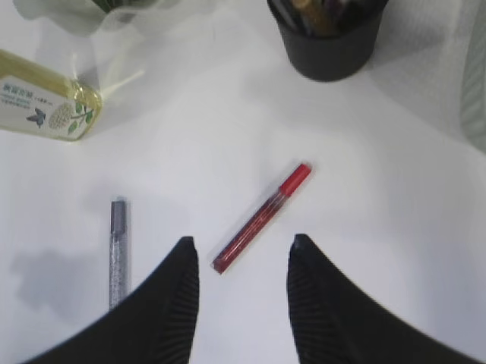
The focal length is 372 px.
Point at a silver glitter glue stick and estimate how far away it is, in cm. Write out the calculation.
Pixel: (118, 251)
Opposite edges: (109, 252), (129, 252)
Span in the image = 129 − 109 = 20 px
Actual span ≈ 1.9 cm
Distance from the camera = focal length × actual span / span in the image = 372 × 1.9 / 20 = 35.3 cm
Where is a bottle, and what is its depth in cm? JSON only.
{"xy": [45, 106], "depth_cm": 32.6}
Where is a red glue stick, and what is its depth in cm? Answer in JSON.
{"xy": [262, 218], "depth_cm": 33.5}
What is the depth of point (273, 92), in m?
0.35
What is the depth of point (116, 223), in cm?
36.7
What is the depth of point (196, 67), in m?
0.37
